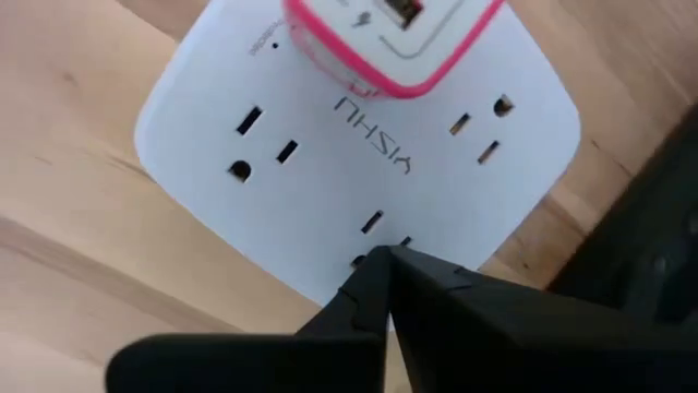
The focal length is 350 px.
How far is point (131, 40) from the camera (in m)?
0.101
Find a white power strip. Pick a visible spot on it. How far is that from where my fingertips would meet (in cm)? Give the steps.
Where the fingertips would meet: pixel (382, 259), depth ~ 10.9 cm
White power strip: pixel (428, 170), depth ~ 10.0 cm
Ahead = object depth - fingertip depth = 10.0 - 10.9 = -0.9 cm
Right of the fingertips ~ 1.2 cm
Down from the fingertips ~ -2.7 cm
Total distance = sqrt(ahead**2 + right**2 + down**2) = sqrt((-0.9)**2 + 1.2**2 + (-2.7)**2) = 3.1 cm
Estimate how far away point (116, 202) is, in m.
0.109
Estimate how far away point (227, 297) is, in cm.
12.2
